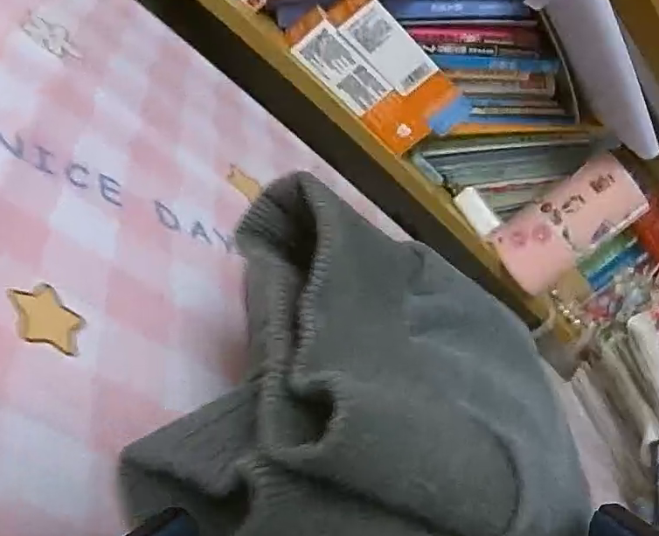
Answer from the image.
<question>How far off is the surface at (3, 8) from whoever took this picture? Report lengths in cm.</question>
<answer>Maybe 28.0 centimetres.</answer>
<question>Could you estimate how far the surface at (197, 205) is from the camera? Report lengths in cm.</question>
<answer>Somewhere near 30.7 centimetres.</answer>
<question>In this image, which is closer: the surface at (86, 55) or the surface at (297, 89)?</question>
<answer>Going with the surface at (86, 55).</answer>
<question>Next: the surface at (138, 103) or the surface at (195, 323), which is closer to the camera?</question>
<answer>It looks like the surface at (195, 323) is nearer.</answer>
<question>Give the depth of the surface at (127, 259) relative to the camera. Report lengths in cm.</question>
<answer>The surface at (127, 259) sits about 23.5 centimetres away.</answer>
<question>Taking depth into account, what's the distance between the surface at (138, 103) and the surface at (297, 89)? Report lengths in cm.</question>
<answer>That's roughly 24.7 centimetres.</answer>
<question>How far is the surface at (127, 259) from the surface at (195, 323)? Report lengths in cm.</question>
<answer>Estimated: 3.5 centimetres.</answer>
